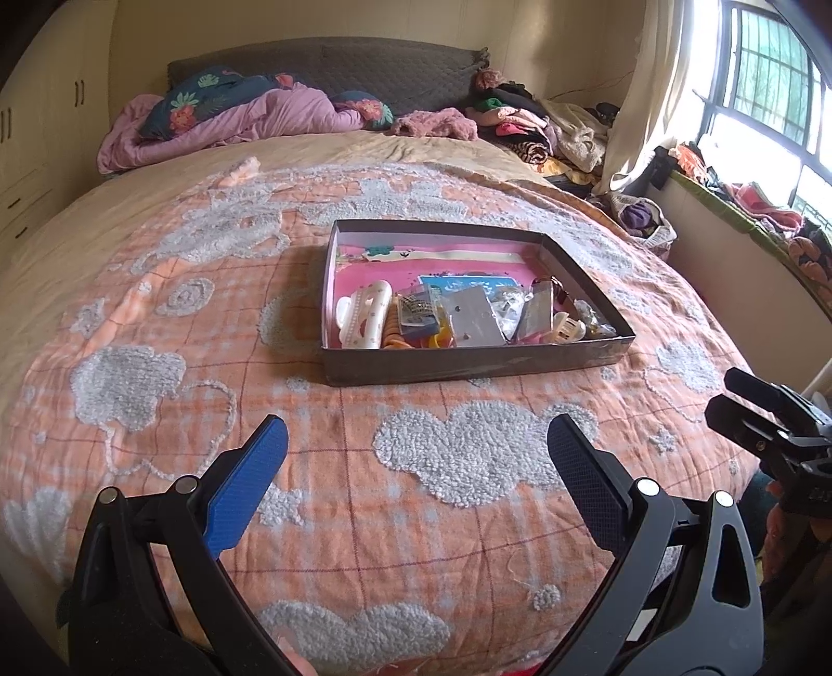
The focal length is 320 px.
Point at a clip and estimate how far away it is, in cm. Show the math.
Pixel: (359, 313)
Endpoints: (335, 314), (386, 314)
Apparent size = 386 - 335 = 51 px
Actual size ≈ 4.1 cm
Depth = focal length * actual size / apparent size = 320 * 4.1 / 51 = 25.7 cm
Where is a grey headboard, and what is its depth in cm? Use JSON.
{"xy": [411, 76], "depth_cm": 153.7}
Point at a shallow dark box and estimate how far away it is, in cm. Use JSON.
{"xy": [345, 367], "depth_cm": 22.7}
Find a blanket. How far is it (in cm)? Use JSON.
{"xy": [301, 108], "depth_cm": 112.5}
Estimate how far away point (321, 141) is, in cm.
104.7
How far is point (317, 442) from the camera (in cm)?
20.3
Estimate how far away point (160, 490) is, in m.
0.15
